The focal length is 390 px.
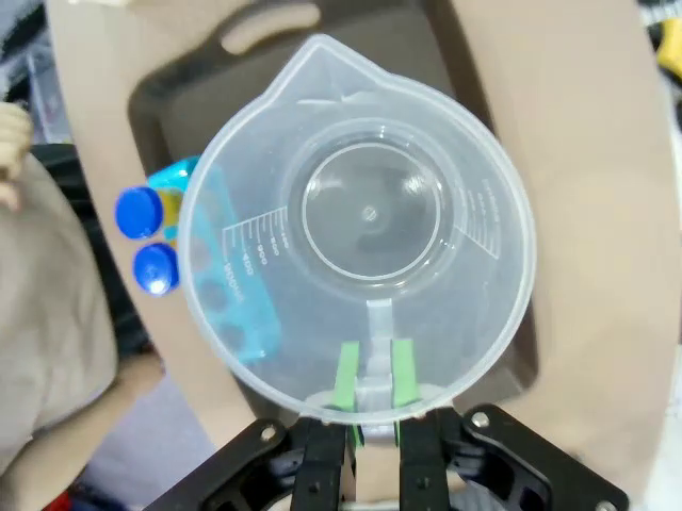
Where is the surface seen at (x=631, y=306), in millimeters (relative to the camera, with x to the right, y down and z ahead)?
(313, 48, 338)

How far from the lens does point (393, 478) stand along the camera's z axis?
1.400 ft

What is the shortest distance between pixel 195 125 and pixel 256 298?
245 millimetres

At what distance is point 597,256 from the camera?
32.6cm

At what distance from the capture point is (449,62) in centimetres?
27.8

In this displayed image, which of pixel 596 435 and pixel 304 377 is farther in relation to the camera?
pixel 596 435

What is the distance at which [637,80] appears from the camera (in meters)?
0.27

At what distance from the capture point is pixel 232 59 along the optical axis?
11.49 inches

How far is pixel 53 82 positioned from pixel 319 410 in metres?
1.69

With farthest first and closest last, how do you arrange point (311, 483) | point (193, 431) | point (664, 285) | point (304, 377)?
1. point (193, 431)
2. point (664, 285)
3. point (304, 377)
4. point (311, 483)

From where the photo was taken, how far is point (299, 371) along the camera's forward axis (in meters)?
0.12

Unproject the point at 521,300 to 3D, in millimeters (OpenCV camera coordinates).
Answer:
(49, 11, 98)

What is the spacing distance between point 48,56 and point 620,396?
190.7cm

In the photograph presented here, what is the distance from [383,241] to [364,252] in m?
0.01

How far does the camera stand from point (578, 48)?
267mm

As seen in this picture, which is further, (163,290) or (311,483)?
(163,290)

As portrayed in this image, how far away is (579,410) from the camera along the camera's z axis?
382 millimetres

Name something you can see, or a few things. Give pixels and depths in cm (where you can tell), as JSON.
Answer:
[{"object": "beaker", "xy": [368, 224]}, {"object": "blue rack", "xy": [237, 320], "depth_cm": 11.7}]
